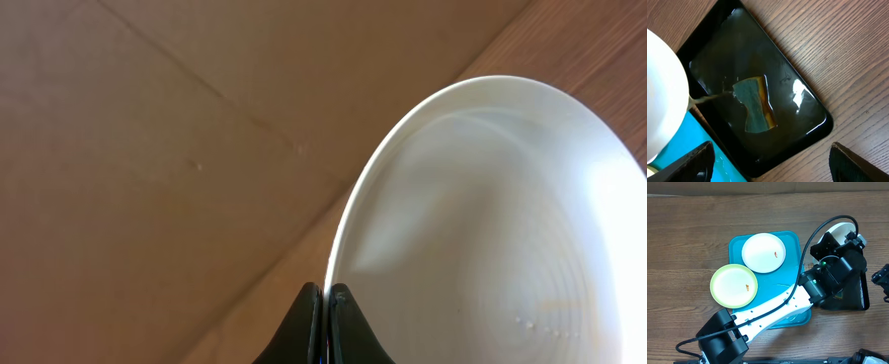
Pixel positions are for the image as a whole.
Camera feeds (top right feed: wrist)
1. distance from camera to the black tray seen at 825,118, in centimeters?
26.6 centimeters.
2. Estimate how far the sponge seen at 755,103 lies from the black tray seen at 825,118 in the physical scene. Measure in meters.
0.120 meters.
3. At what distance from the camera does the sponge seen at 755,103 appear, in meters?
0.283 meters.
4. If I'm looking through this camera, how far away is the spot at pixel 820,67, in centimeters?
26.0 centimeters.
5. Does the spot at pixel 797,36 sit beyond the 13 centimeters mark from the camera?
Yep.
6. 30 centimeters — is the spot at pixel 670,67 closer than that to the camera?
Yep.
